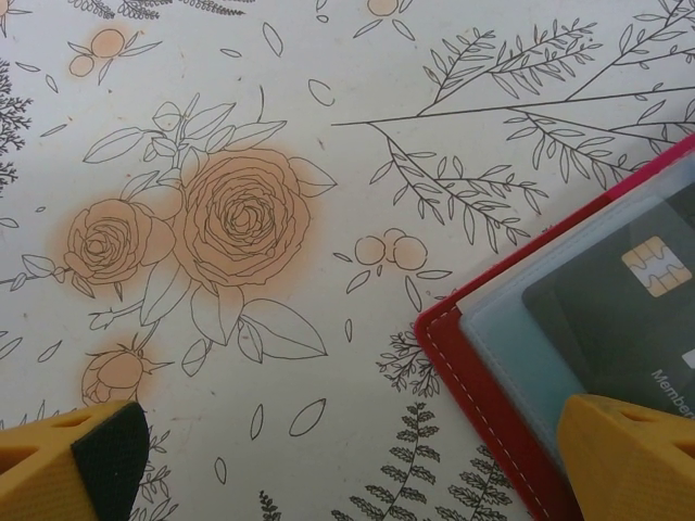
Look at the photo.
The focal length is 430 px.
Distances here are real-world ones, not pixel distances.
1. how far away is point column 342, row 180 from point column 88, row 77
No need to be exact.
Approximately 9cm.
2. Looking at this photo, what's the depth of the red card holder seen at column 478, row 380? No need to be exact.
Approximately 10cm.
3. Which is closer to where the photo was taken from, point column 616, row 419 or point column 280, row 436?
Point column 616, row 419.
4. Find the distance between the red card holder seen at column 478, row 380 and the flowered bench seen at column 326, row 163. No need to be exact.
Approximately 7cm.
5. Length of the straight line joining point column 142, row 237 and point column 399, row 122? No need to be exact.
Approximately 8cm.
